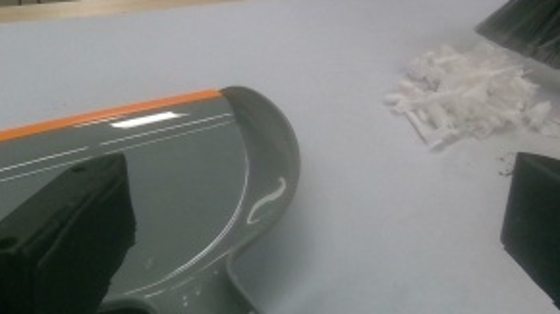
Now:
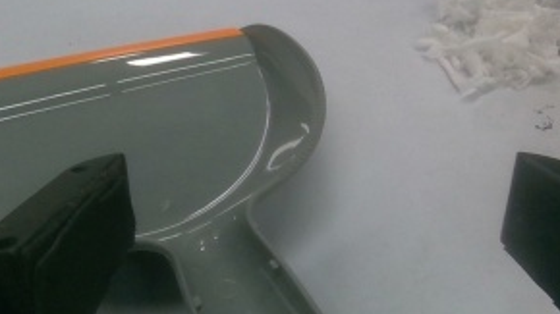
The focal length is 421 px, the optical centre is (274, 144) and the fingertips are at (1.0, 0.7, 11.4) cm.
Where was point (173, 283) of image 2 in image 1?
out of view
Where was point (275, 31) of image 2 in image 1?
[251, 92]
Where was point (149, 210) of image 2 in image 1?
[134, 269]
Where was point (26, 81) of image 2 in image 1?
[11, 146]
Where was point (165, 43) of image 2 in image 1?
[147, 105]
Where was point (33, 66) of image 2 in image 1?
[19, 131]
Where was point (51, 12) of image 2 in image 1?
[37, 79]
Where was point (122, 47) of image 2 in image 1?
[106, 110]
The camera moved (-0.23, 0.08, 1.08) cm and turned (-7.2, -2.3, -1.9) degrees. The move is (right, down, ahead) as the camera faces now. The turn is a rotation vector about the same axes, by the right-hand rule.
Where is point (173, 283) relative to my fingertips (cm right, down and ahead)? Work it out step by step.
In image 1: out of view, so can't triangulate
Depth by eye ~ 14.6 cm
Right of the camera = (x - centre x) * depth / focal length = (173 - 274) * 14.6 / 421 = -3.5 cm
Down from the camera = (y - centre y) * depth / focal length = (283 - 144) * 14.6 / 421 = 4.8 cm
Offset = (right, down, depth) - fingertips = (-3.5, 4.8, 14.6) - (1.0, 0.7, 11.4) = (-4.5, 4.1, 3.2) cm
Would closing now pinch that exact spot? no
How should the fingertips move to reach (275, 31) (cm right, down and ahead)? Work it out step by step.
In image 1: (251, 92)
Lens distortion: small
Corrected for the turn = (251, 92) rotated by (7.2, 2.3, 1.9) degrees = (270, 37)
Shift in y = 37 - 31 = 6 px, too small to triangulate
Depth by eye ~ 23.1 cm
Right of the camera = (x - centre x) * depth / focal length = (275 - 274) * 23.1 / 421 = 0.1 cm
Down from the camera = (y - centre y) * depth / focal length = (31 - 144) * 23.1 / 421 = -6.2 cm
Offset = (right, down, depth) - fingertips = (0.1, -6.2, 23.1) - (1.0, 0.7, 11.4) = (-0.9, -6.9, 11.7) cm
Would closing now pinch that exact spot? no
